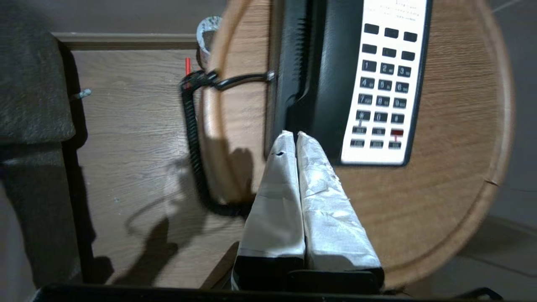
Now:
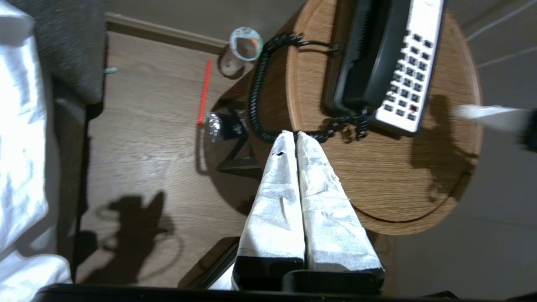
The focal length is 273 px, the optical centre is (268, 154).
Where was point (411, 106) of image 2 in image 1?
[392, 131]
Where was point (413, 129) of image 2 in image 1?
[401, 158]
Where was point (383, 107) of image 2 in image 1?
[349, 144]
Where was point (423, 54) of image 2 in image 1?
[403, 54]
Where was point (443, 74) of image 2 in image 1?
[447, 58]
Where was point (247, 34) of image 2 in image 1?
[214, 25]
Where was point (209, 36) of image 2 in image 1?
[179, 32]
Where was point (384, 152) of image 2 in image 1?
[367, 187]
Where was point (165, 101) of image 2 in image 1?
[148, 114]
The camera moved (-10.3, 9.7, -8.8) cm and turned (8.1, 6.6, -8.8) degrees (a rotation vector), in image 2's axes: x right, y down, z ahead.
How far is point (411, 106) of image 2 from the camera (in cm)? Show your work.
Same point in image 1: (392, 131)
Lens distortion: small
Without the rotation = (392, 131) rotated by (-8.1, -6.6, 8.8) degrees = (355, 186)
Shift in y = 186 - 106 = 80 px
Pixels from centre = 186 - 154 = 32 px
Depth = (focal length * move down - pixels from centre * move ahead) / shift = (273 * 9.7 - 32 * (-8.8)) / 80 = (2648.1 - (-281.6)) / 80 = 2929.7 / 80 = 36.6 cm
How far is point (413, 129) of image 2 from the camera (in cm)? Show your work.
Same point in image 1: (401, 158)
Lens distortion: small
Without the rotation = (401, 158) rotated by (-8.1, -6.6, 8.8) degrees = (361, 213)
Shift in y = 213 - 129 = 84 px
Pixels from centre = 213 - 154 = 59 px
Depth = (focal length * move down - pixels from centre * move ahead) / shift = (273 * 9.7 - 59 * (-8.8)) / 84 = (2648.1 - (-519.2)) / 84 = 3167.3 / 84 = 37.7 cm
